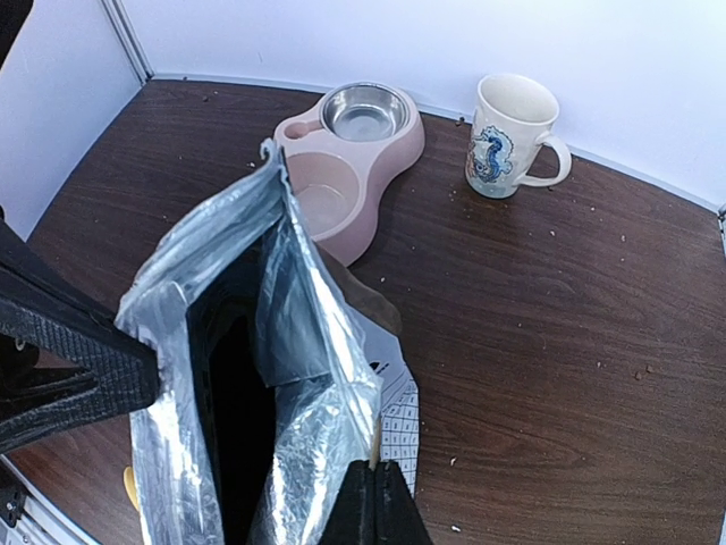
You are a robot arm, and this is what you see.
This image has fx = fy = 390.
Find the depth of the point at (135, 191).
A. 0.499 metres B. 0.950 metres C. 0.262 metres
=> A
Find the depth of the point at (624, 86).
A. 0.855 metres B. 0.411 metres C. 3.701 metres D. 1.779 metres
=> B
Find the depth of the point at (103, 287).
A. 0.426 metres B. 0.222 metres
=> A
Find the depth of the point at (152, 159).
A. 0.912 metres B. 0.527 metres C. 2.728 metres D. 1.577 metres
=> B
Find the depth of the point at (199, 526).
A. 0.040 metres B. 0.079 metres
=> B
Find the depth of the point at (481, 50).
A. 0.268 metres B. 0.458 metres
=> B
